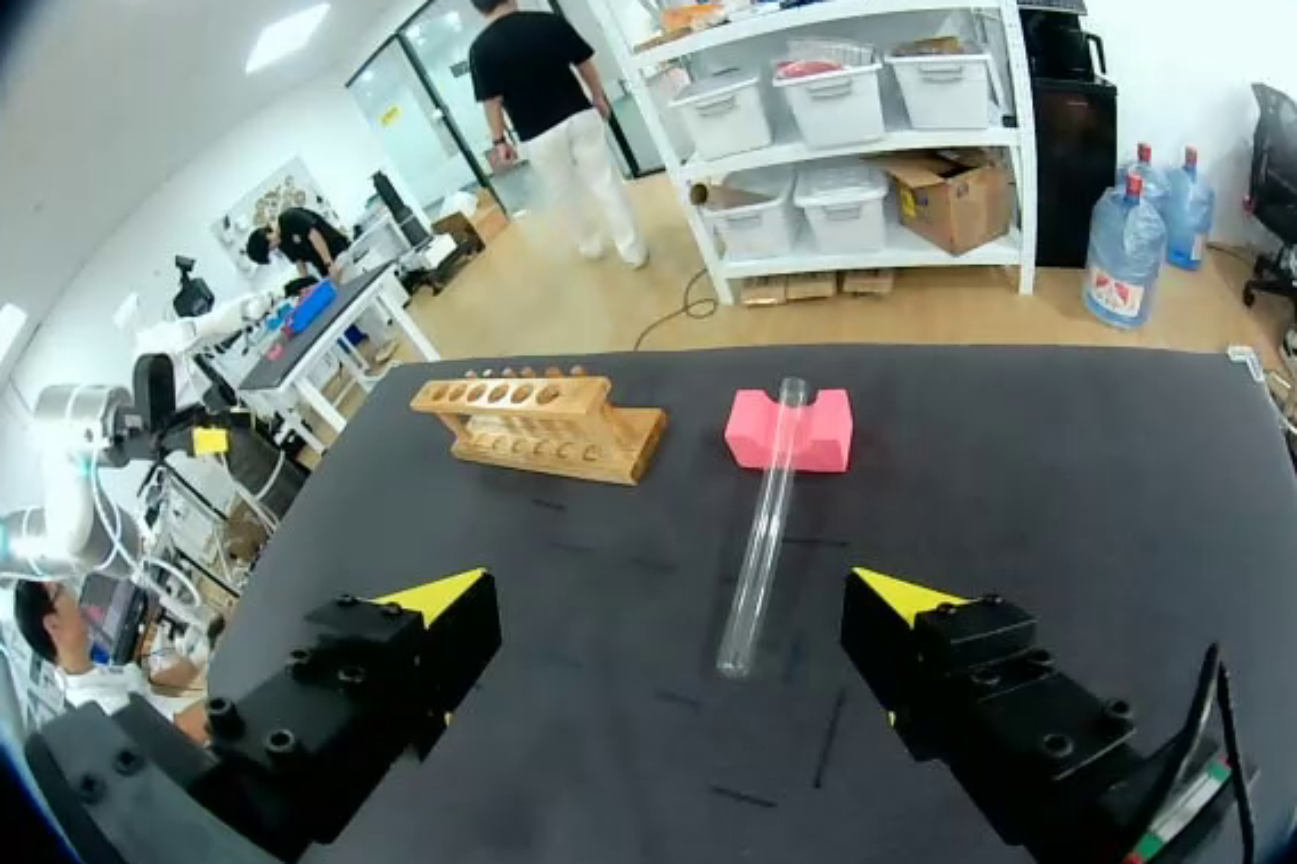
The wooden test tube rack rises nine centimetres from the tabletop.
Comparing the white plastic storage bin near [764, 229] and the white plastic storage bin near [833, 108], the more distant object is the white plastic storage bin near [764, 229].
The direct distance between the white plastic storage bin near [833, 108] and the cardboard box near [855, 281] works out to sixty-six centimetres.
